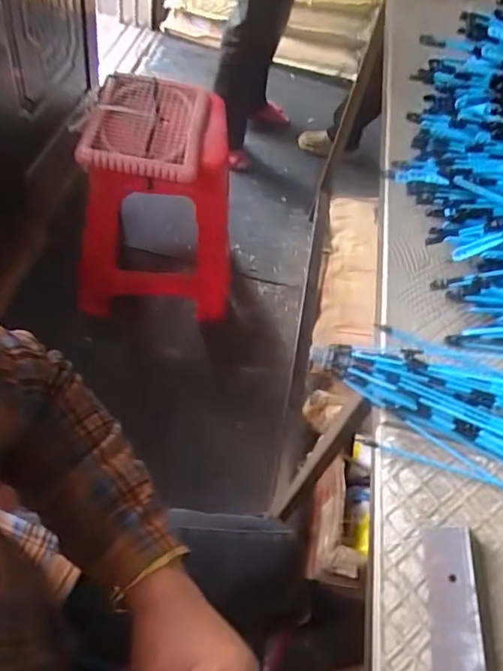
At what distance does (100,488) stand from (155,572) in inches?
2.68

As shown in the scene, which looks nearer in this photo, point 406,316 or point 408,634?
point 408,634

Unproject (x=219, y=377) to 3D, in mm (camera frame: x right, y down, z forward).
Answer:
(-83, 111, 1392)

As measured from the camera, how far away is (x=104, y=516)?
367 mm

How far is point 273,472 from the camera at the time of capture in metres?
1.27

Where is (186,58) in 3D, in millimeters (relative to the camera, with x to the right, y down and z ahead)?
(-263, -1119, 2158)

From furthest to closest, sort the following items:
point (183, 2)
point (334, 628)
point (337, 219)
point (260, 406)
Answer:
point (183, 2)
point (337, 219)
point (260, 406)
point (334, 628)

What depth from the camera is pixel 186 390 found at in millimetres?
1404

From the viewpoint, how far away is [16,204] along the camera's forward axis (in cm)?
140.1

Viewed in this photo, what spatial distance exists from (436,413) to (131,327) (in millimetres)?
1073

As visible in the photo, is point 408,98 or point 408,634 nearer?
point 408,634

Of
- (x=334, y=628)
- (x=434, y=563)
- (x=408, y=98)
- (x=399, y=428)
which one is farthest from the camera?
(x=334, y=628)

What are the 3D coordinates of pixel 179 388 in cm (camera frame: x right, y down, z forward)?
(-19.1, 14.0, 140.8)

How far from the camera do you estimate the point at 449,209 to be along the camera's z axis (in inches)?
22.75

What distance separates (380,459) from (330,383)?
898 millimetres

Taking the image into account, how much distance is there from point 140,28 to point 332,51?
766 mm

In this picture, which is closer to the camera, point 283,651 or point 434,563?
point 434,563

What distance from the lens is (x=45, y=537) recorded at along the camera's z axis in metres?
0.50

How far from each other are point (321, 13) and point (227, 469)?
1825 millimetres

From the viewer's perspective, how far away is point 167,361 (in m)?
1.42

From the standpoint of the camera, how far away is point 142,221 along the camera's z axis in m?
1.48

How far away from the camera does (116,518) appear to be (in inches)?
14.45

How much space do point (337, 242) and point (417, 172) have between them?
3.149 feet
